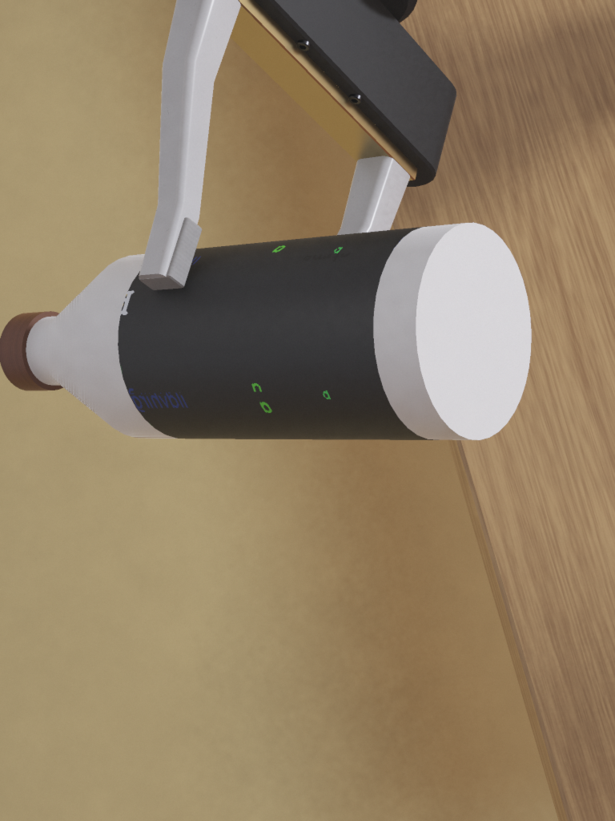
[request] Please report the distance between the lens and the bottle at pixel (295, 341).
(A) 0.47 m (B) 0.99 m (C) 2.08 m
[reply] A
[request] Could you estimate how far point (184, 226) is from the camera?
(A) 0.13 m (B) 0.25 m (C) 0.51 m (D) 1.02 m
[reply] C
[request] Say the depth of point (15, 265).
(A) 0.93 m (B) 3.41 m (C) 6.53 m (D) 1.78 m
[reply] D
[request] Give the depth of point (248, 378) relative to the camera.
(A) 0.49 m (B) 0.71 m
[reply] A
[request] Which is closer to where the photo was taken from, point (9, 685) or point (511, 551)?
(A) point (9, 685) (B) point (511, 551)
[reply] B
